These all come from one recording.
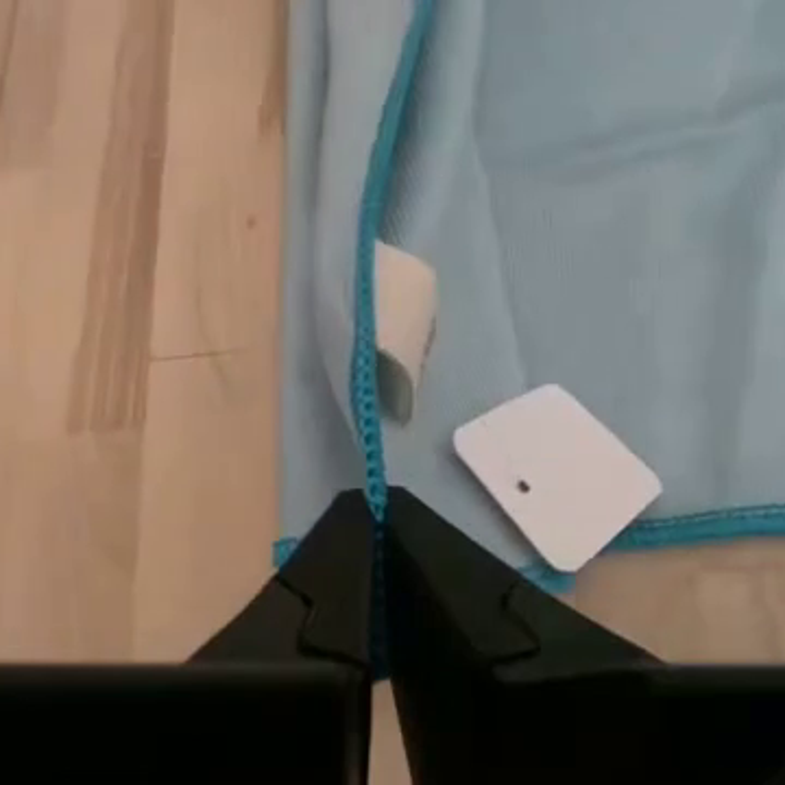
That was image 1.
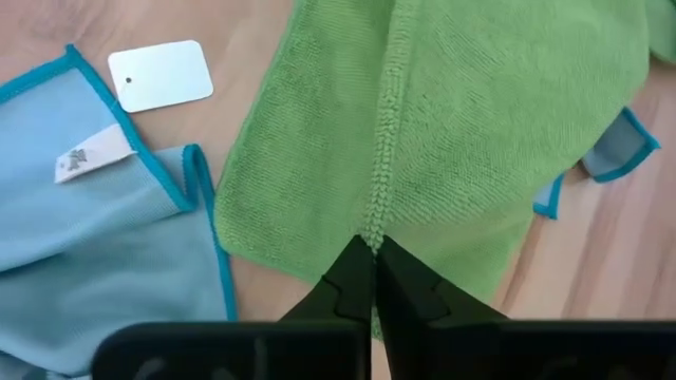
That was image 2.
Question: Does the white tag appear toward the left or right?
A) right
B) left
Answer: B

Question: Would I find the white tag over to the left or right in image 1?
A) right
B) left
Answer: A

